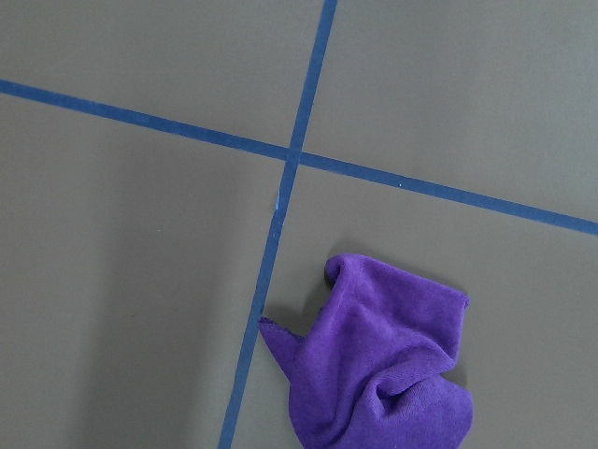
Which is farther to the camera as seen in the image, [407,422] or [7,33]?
[7,33]

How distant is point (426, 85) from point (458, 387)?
231mm

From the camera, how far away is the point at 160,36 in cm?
33.2

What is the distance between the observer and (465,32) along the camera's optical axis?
13.37 inches

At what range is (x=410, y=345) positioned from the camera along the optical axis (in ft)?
1.03

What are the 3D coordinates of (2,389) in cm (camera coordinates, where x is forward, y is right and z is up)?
(33.5, -23.2, -13.0)

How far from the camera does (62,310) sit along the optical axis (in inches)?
13.19

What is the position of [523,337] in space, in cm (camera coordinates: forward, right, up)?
(34.8, 18.0, -9.2)

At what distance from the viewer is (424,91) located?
340mm

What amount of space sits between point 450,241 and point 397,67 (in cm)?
14.3

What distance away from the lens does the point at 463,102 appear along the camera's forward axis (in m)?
0.34

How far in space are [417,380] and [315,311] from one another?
0.09 metres

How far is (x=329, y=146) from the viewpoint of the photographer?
1.110ft

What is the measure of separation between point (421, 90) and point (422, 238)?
0.12 metres

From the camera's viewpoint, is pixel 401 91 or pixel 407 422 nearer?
pixel 407 422

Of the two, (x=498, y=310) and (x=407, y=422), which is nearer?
(x=407, y=422)

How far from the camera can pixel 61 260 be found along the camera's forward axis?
0.33 metres

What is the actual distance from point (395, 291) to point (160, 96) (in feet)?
0.77

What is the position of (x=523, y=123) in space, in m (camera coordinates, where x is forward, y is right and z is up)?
(0.343, 0.178, 0.079)

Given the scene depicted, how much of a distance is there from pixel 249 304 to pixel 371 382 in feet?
0.36

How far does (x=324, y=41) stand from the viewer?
0.34 m
